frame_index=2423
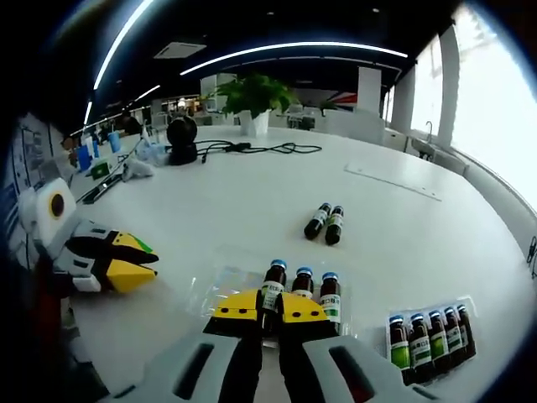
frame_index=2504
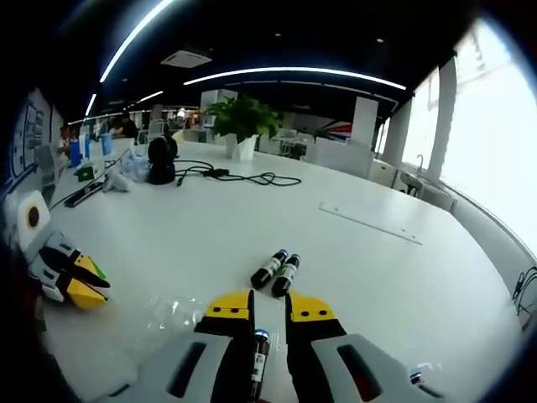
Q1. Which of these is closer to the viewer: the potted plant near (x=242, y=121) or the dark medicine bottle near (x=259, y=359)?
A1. the dark medicine bottle

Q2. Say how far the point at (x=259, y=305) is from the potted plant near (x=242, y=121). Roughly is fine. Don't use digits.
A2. seventy-two centimetres

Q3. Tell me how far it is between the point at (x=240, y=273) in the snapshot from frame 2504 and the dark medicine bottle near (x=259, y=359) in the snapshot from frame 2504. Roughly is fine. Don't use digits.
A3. twelve centimetres

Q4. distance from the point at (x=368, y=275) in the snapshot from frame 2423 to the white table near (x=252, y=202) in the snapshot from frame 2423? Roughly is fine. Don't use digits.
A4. twenty centimetres

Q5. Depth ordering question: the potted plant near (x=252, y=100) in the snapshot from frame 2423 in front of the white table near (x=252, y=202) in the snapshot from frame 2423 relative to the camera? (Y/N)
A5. N

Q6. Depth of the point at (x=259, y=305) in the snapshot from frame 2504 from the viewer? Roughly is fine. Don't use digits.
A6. seventeen centimetres

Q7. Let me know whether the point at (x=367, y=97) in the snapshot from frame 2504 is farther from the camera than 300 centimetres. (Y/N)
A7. Y

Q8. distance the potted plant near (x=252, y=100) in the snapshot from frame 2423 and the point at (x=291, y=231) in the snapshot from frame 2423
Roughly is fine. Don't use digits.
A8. sixty-seven centimetres

